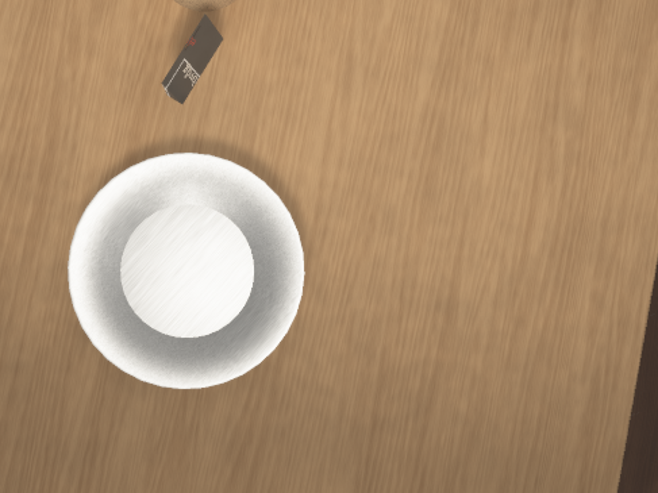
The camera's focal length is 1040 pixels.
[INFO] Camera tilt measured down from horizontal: 85°
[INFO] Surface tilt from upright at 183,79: 17°
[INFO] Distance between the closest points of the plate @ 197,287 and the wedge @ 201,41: 5.2 centimetres
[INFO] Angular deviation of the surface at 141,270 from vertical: 90°
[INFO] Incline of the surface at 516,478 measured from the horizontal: 0°
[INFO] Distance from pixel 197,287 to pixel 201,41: 23.0 centimetres
